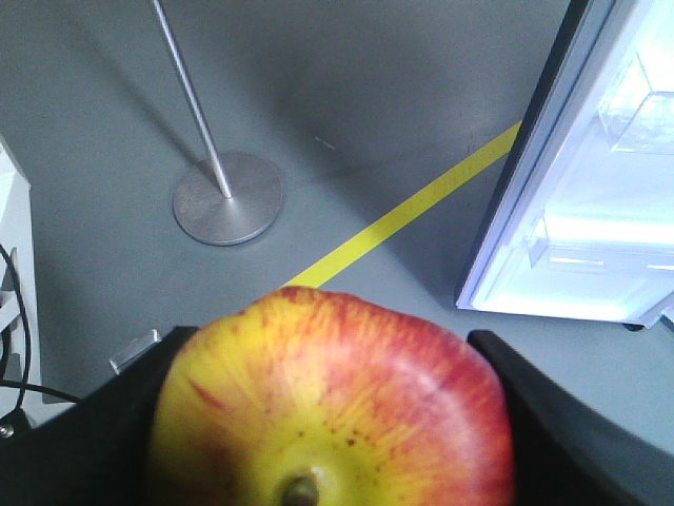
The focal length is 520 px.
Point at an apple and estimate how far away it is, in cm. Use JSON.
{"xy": [312, 397], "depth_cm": 8.7}
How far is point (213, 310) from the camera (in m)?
1.196
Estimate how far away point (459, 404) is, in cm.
9.0
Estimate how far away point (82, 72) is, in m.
1.624
